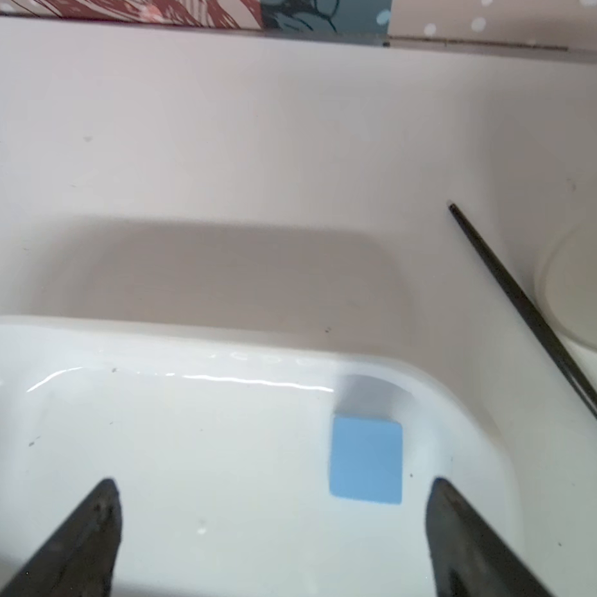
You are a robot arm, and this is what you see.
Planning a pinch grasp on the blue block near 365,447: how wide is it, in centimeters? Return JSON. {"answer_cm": 3.0}
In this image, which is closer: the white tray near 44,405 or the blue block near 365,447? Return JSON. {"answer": "blue block"}
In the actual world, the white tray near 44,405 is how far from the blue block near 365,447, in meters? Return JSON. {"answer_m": 0.169}
